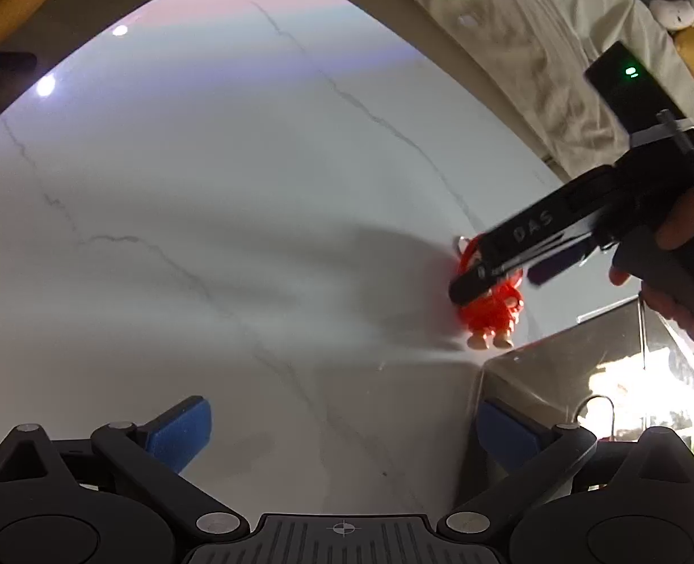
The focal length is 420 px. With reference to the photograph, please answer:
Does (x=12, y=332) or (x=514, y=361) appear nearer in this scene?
(x=12, y=332)

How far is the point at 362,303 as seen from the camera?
29.7cm

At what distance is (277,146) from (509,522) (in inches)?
11.52

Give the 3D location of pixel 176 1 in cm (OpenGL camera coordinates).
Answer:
(-15.3, 25.4, -30.2)

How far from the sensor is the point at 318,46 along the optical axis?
0.373 meters

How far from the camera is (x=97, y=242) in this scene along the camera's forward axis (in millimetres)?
214

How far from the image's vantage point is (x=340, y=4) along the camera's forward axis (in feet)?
1.389

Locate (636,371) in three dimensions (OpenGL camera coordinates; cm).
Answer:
(16.9, -5.1, -20.5)

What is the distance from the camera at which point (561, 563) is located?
0.047 meters

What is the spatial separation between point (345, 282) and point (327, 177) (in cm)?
8.4

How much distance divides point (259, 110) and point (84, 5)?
0.754 m

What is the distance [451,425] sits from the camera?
30.1 cm

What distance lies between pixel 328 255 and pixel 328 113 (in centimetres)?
13.4

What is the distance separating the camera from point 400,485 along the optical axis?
0.262m

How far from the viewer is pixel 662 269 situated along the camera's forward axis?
6.67 inches

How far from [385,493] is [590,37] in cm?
151.1

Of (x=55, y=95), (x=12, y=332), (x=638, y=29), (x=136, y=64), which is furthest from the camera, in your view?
(x=638, y=29)

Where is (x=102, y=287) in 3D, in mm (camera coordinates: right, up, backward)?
(-134, -2, -209)

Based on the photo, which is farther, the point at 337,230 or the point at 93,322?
the point at 337,230

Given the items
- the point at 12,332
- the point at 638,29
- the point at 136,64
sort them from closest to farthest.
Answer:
the point at 12,332 < the point at 136,64 < the point at 638,29

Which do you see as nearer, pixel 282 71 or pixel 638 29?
pixel 282 71

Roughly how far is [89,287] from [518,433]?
0.215m

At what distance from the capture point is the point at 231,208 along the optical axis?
0.879 feet
